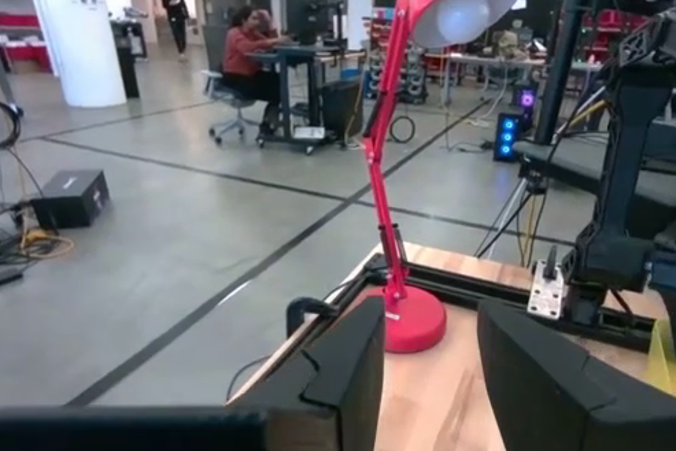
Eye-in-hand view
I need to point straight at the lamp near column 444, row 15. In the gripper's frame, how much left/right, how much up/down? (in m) Shift 0.044 meters right and 0.117 meters up.
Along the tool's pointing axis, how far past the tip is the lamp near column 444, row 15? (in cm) About 42.2 centimeters.
